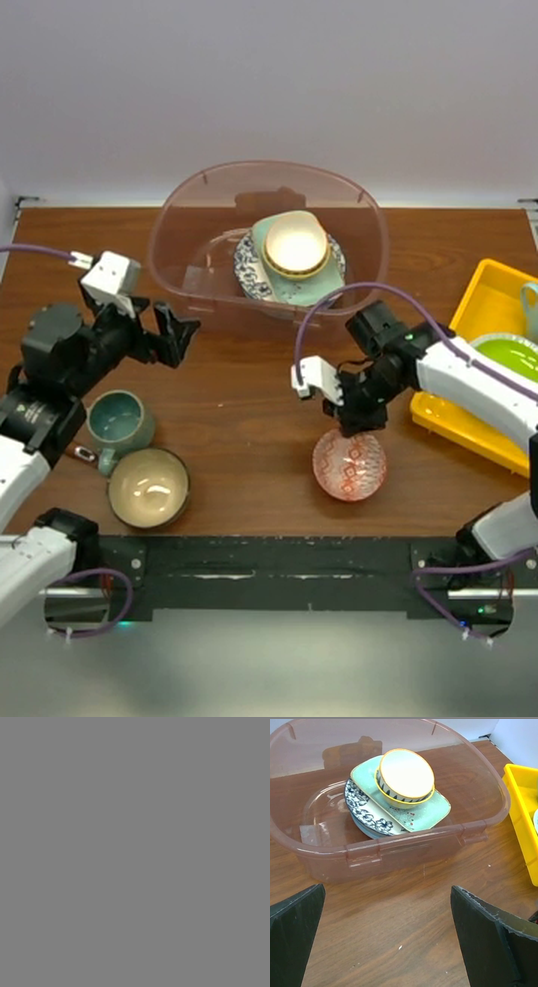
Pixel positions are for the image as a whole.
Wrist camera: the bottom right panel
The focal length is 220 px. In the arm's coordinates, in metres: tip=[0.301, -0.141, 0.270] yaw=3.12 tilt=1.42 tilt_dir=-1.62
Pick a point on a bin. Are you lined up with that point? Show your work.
Bin: pixel (401, 850)
Going straight down, the gripper lands at: (369, 952)
Gap right in the picture ≈ 0.033 m
Gap up in the picture ≈ 0.122 m
Picture right, in the arm's axes = (cos(yaw), sin(yaw)) = (cos(3.12), sin(3.12)) = (-1.000, 0.022)
Picture up, in the arm's axes = (-sin(yaw), cos(yaw)) = (-0.022, -1.000)
Move = gap right × picture right + gap up × picture up = 0.033 × (-1.000, 0.022) + 0.122 × (-0.022, -1.000) = (-0.036, -0.121) m
Goal = tip + move = (0.301, -0.141) + (-0.036, -0.121) = (0.265, -0.262) m
Length of the move = √((-0.036)² + (-0.121)²) = 0.126 m
Lined up (within 0.02 m)? 0.126 ≥ 0.02, so no
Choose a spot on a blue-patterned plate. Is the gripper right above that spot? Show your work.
Blue-patterned plate: pixel (363, 811)
Going straight down, the gripper lands at: (369, 952)
Gap right in the picture ≈ -0.033 m
Gap up in the picture ≈ 0.262 m
Picture right, in the arm's axes = (cos(yaw), sin(yaw)) = (cos(3.12), sin(3.12)) = (-1.000, 0.022)
Picture up, in the arm's axes = (-sin(yaw), cos(yaw)) = (-0.022, -1.000)
Move = gap right × picture right + gap up × picture up = -0.033 × (-1.000, 0.022) + 0.262 × (-0.022, -1.000) = (0.027, -0.263) m
Goal = tip + move = (0.301, -0.141) + (0.027, -0.263) = (0.328, -0.404) m
Length of the move = √(0.027² + (-0.263)²) = 0.264 m
Lined up (within 0.02 m)? 0.264 ≥ 0.02, so no
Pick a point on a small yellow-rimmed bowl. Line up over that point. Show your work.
Small yellow-rimmed bowl: pixel (406, 775)
Going straight down, the gripper lands at: (369, 952)
Gap right in the picture ≈ 0.045 m
Gap up in the picture ≈ 0.291 m
Picture right, in the arm's axes = (cos(yaw), sin(yaw)) = (cos(3.12), sin(3.12)) = (-1.000, 0.022)
Picture up, in the arm's axes = (-sin(yaw), cos(yaw)) = (-0.022, -1.000)
Move = gap right × picture right + gap up × picture up = 0.045 × (-1.000, 0.022) + 0.291 × (-0.022, -1.000) = (-0.051, -0.290) m
Goal = tip + move = (0.301, -0.141) + (-0.051, -0.290) = (0.250, -0.431) m
Length of the move = √((-0.051)² + (-0.290)²) = 0.294 m
Lined up before moving (within 0.02 m)? 0.294 ≥ 0.02, so no
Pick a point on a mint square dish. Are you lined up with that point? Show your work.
Mint square dish: pixel (434, 811)
Going straight down, the gripper lands at: (369, 952)
Gap right in the picture ≈ 0.119 m
Gap up in the picture ≈ 0.273 m
Picture right, in the arm's axes = (cos(yaw), sin(yaw)) = (cos(3.12), sin(3.12)) = (-1.000, 0.022)
Picture up, in the arm's axes = (-sin(yaw), cos(yaw)) = (-0.022, -1.000)
Move = gap right × picture right + gap up × picture up = 0.119 × (-1.000, 0.022) + 0.273 × (-0.022, -1.000) = (-0.125, -0.270) m
Goal = tip + move = (0.301, -0.141) + (-0.125, -0.270) = (0.176, -0.411) m
Length of the move = √((-0.125)² + (-0.270)²) = 0.298 m
Lined up (within 0.02 m)? 0.298 ≥ 0.02, so no
